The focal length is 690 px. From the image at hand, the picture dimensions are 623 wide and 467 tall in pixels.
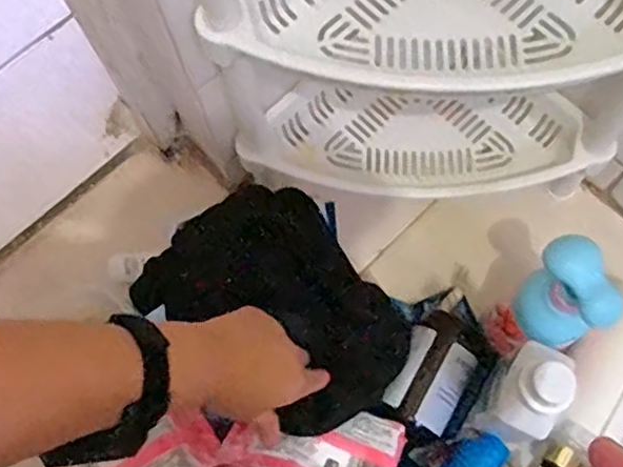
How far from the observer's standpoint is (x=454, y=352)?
0.679m

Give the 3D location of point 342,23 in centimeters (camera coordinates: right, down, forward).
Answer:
(2.6, -17.4, 57.0)

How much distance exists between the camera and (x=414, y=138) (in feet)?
2.537

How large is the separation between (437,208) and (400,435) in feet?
0.926

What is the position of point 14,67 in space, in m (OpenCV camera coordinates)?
(-0.390, -0.217, 0.896)

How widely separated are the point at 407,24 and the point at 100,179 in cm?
44.3

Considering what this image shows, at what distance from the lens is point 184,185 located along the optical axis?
0.845 meters

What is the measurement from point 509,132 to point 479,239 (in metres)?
0.126

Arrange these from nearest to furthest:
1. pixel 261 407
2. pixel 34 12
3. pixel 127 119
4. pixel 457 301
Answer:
1. pixel 261 407
2. pixel 457 301
3. pixel 127 119
4. pixel 34 12

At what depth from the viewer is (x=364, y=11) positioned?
1.904ft

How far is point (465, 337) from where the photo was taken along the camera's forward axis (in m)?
0.692

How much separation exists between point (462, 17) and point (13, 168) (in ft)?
2.099

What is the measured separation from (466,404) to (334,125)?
333mm

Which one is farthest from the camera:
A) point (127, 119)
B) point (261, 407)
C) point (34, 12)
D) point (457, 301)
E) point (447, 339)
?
point (34, 12)

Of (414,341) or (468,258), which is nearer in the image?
(414,341)

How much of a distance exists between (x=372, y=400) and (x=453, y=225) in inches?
9.34

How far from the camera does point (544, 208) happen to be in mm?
823

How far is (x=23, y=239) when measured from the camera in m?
0.817

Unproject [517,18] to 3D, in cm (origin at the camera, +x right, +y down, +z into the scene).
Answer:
(17.0, -17.8, 56.8)

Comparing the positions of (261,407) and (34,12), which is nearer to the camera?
(261,407)

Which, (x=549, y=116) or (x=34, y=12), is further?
(x=34, y=12)

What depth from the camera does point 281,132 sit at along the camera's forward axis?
748mm

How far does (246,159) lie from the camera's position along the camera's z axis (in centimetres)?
72.7
